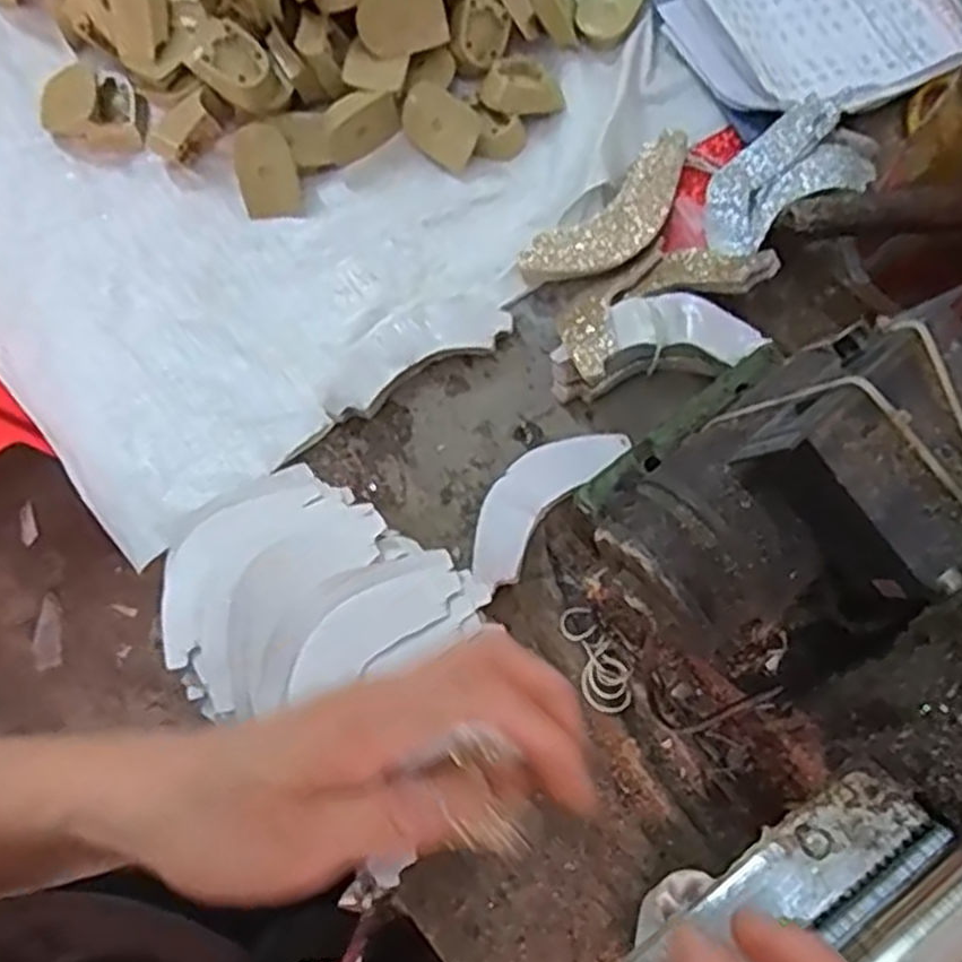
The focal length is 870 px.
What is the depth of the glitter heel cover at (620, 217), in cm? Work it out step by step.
Opposite edges: (523, 278), (687, 143)
True size ≈ 14.0 cm
Apparent size = √((687 − 523)² + (278 − 143)²) = 212 px
Depth = focal length × true size / apparent size = 870 × 14.0 / 212 = 57.5 cm
